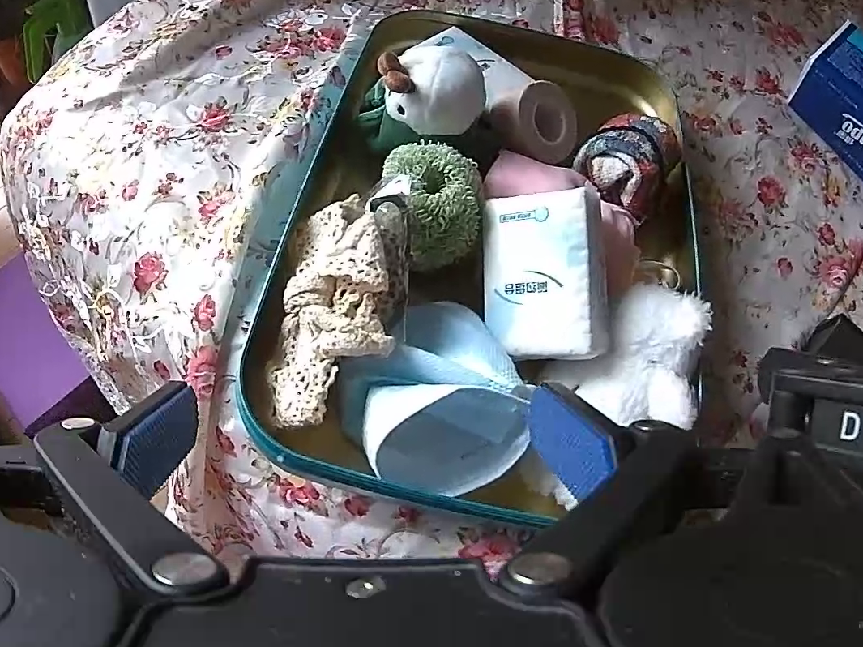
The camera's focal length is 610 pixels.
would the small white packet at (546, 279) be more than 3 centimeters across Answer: Yes
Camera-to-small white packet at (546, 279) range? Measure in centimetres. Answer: About 24.9 centimeters
